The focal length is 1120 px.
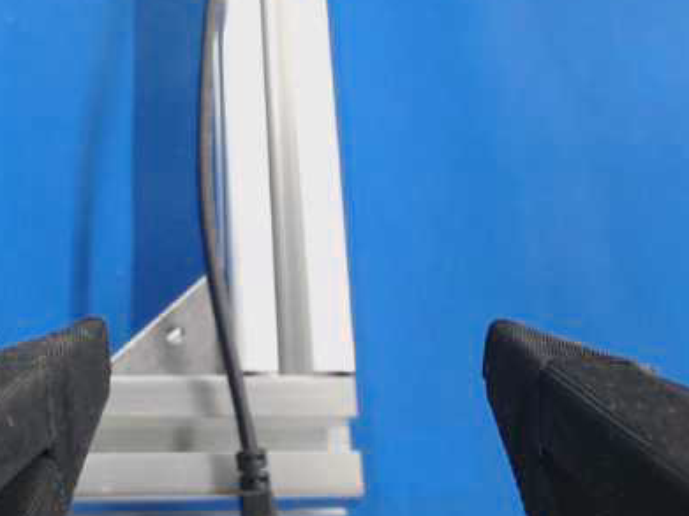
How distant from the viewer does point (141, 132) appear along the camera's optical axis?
0.993ft

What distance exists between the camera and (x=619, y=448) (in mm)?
106

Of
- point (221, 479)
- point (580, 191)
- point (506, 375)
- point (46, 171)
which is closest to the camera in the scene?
point (506, 375)

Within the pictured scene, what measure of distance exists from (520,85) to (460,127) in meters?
0.027

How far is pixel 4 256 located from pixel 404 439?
0.110 metres

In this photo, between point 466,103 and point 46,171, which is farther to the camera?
point 466,103

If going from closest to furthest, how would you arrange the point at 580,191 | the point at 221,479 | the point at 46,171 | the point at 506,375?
the point at 506,375
the point at 221,479
the point at 46,171
the point at 580,191

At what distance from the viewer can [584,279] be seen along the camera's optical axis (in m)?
0.310

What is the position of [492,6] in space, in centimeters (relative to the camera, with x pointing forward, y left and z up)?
(35.4, -4.6, 7.8)

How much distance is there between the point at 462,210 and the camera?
31.2cm

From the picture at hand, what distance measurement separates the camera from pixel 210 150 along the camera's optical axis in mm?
282

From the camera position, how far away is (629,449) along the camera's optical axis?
0.338 ft

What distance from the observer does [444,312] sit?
29.6 cm

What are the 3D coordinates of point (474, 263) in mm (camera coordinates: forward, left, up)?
(305, -35, -1)

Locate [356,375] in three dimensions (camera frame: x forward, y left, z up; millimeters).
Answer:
(282, -3, -30)

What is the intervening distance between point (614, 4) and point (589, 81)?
35 mm

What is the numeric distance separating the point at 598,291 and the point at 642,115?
0.065 metres

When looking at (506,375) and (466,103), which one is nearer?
(506,375)

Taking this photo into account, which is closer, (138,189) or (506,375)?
(506,375)

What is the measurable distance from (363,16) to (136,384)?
15.0cm

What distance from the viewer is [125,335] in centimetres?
27.3

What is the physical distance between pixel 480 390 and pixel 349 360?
0.049m

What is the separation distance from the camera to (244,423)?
23.9 centimetres
